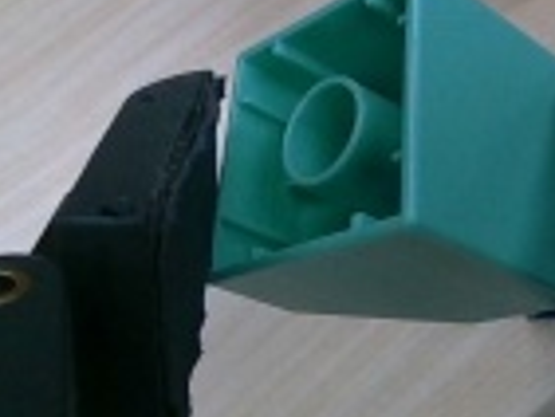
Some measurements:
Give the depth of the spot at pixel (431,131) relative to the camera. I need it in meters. 0.085 m
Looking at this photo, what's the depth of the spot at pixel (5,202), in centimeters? 21.3 cm
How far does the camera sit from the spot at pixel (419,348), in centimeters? 19.1 cm
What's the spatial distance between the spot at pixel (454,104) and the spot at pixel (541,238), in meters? 0.018 m
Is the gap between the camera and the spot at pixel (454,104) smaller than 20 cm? yes
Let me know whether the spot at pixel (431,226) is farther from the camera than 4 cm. yes
